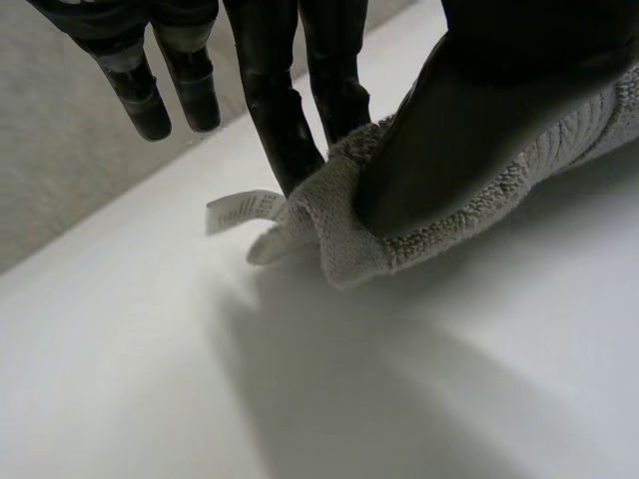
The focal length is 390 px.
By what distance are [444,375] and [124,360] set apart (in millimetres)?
195

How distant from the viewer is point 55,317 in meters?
0.334

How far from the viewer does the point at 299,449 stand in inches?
6.18

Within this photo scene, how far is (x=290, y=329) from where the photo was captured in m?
0.207

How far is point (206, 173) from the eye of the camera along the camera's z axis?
482mm

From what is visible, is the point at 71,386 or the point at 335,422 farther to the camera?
the point at 71,386

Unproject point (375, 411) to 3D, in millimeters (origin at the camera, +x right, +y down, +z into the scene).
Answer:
(22, 67, 155)

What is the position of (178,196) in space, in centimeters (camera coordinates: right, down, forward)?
(-16.6, -5.5, 45.6)

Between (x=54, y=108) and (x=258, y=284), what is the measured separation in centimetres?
47.9

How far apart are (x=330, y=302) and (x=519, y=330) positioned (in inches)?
3.57

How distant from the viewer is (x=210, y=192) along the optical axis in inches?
16.41

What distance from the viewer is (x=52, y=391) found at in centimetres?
25.1

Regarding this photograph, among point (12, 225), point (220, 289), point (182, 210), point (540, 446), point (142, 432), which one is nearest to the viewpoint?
point (540, 446)

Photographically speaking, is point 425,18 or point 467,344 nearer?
point 467,344

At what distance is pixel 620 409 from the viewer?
5.02 inches

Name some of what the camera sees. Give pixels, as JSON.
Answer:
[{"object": "small white label", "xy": [239, 209]}]

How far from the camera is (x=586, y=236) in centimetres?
17.9

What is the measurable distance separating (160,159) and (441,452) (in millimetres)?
601
